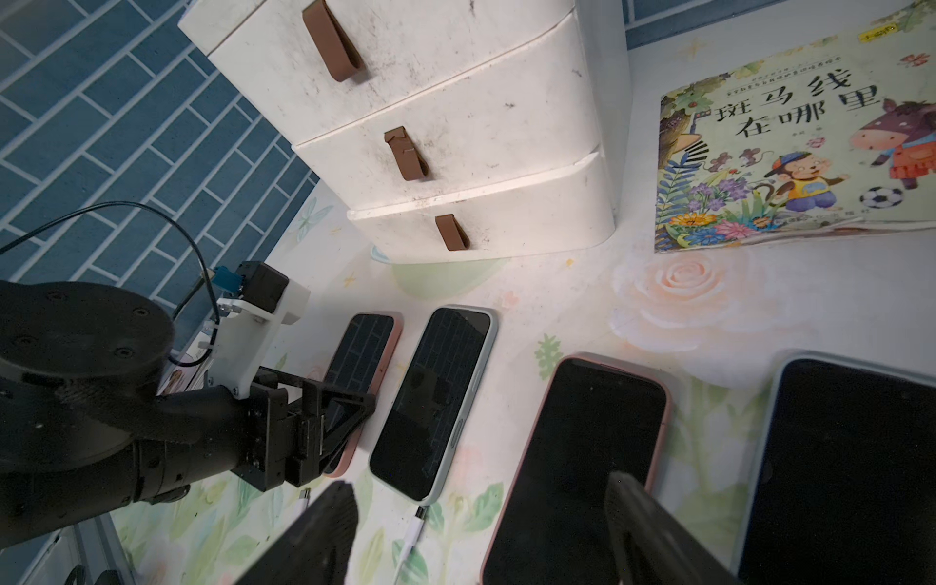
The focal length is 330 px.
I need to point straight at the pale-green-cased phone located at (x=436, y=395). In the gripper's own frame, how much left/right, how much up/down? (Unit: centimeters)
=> Left by 3.2 cm and down by 10.0 cm
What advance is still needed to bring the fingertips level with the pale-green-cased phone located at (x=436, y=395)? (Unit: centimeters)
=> 15.2 cm
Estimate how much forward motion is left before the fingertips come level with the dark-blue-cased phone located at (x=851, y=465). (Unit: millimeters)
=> 43 mm
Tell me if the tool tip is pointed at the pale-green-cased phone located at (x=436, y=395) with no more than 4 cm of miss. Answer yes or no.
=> No
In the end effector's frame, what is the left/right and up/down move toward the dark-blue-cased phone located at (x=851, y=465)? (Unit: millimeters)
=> Right by 174 mm and down by 42 mm
